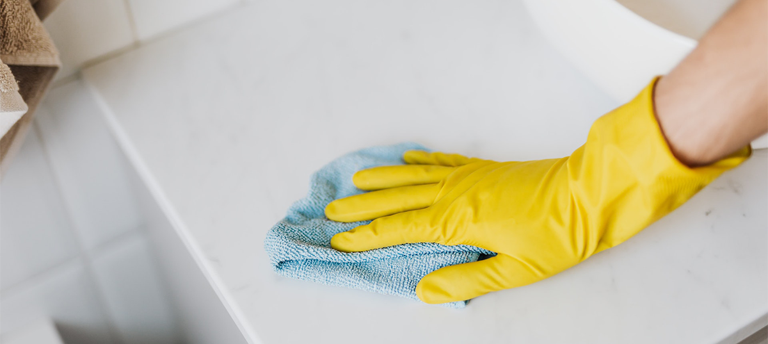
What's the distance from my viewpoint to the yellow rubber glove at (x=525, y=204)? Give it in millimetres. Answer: 475 mm
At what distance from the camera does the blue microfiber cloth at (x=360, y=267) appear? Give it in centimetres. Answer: 48.0 cm
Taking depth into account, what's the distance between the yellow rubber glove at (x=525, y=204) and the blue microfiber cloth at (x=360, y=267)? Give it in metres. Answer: 0.115 m
